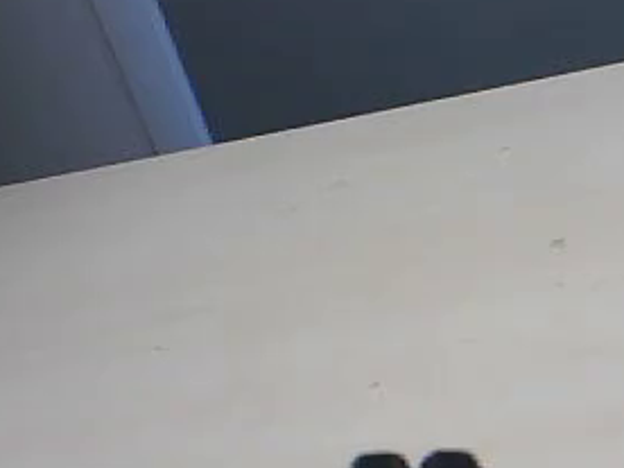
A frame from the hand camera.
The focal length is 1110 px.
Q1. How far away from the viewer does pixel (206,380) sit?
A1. 0.507m

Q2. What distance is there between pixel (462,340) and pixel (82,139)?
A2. 0.706m

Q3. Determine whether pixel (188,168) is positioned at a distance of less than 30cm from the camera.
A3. No

